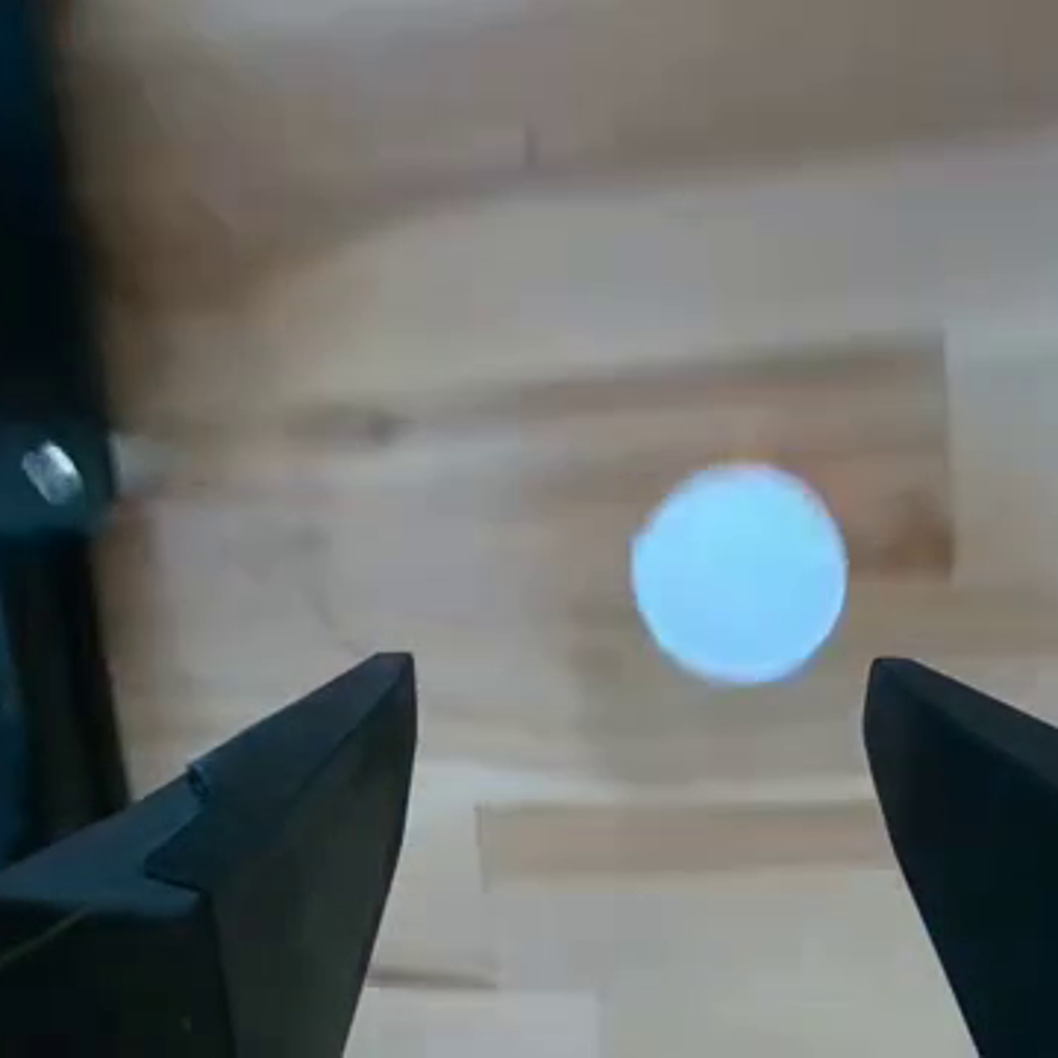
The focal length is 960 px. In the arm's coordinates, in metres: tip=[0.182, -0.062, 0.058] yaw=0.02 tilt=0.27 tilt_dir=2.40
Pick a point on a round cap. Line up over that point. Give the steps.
Round cap: pixel (739, 574)
Where the gripper would land: (672, 669)
Offset right in the picture ≈ 0.008 m
Offset up in the picture ≈ 0.012 m
Picture right, in the arm's axes = (cos(yaw), sin(yaw)) = (cos(0.02), sin(0.02)) = (1.000, 0.020)
Picture up, in the arm's axes = (-sin(yaw), cos(yaw)) = (-0.020, 1.000)
Move = offset right × picture right + offset up × picture up = 0.008 × (1.000, 0.020) + 0.012 × (-0.020, 1.000) = (0.008, 0.012) m
New position = tip + move = (0.182, -0.062) + (0.008, 0.012) = (0.190, -0.050) m
Distance to move = √(0.008² + 0.012²) = 0.014 m
Lined up to begin with (within 0.02 m)? 0.014 < 0.02, so yes
